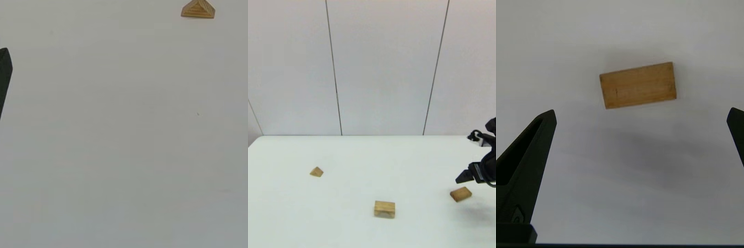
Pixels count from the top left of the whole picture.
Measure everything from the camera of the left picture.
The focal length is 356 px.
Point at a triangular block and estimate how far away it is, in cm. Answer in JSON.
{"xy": [198, 8], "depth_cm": 51.6}
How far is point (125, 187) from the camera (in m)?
0.32
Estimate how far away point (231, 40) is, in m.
0.47
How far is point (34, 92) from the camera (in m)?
0.43
